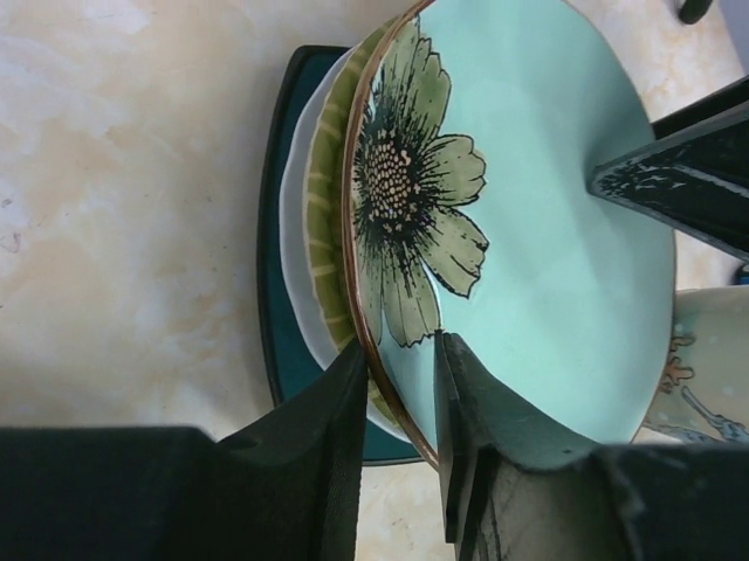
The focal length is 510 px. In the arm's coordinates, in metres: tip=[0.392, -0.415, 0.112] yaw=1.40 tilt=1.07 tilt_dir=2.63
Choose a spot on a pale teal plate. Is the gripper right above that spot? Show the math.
Pale teal plate: pixel (493, 257)
Where the gripper would land: (403, 345)
Gap right in the image ≈ 0.051 m
Gap up in the image ≈ 0.033 m
Image right, in the arm's axes = (cos(yaw), sin(yaw)) = (cos(1.40), sin(1.40)) = (0.170, 0.985)
Image up, in the arm's axes = (-sin(yaw), cos(yaw)) = (-0.985, 0.170)
Move = gap right × image right + gap up × image up = 0.051 × (0.170, 0.985) + 0.033 × (-0.985, 0.170) = (-0.024, 0.056) m
Goal = tip + move = (0.392, -0.415) + (-0.024, 0.056) = (0.368, -0.359) m
Length of the move = √((-0.024)² + 0.056²) = 0.061 m
Lined up (within 0.02 m)? 0.061 ≥ 0.02, so no
